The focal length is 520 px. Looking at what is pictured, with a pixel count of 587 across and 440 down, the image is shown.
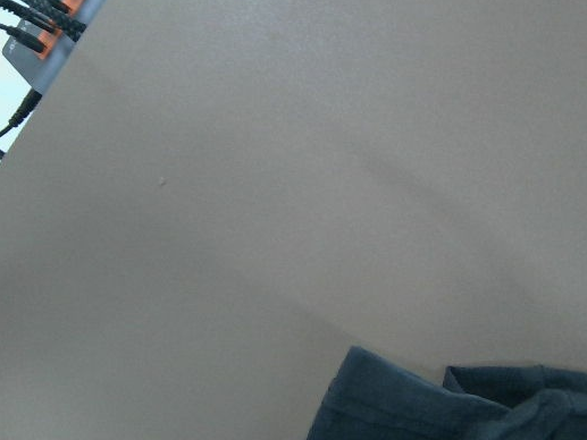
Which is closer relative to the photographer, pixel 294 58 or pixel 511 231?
pixel 511 231

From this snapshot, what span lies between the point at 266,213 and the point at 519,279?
0.386 ft

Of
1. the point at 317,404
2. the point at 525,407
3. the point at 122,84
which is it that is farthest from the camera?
the point at 122,84

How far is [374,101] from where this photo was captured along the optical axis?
240 mm

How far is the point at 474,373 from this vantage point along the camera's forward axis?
0.740ft

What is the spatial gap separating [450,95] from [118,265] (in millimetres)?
179

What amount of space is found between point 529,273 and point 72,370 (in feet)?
0.738

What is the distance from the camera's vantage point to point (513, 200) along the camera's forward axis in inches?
8.95

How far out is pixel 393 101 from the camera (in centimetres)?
23.8

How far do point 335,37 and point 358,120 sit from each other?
40mm

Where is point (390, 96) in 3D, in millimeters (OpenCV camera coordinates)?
(44, -56, 239)

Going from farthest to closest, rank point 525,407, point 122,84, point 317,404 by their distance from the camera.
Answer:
point 122,84 > point 317,404 > point 525,407

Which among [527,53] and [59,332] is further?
[59,332]

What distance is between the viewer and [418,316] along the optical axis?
0.233 meters

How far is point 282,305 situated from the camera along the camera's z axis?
0.247 m

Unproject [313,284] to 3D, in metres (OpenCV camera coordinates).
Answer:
(0.010, 0.030, 0.244)

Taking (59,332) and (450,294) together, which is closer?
(450,294)

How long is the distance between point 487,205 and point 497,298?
41 mm

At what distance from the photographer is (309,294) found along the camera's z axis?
245 mm

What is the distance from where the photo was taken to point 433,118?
235 mm

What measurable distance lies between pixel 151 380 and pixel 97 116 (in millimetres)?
134

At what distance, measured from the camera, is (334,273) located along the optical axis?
0.242 metres

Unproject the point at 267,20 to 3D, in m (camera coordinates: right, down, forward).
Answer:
(-0.012, -0.095, 0.251)
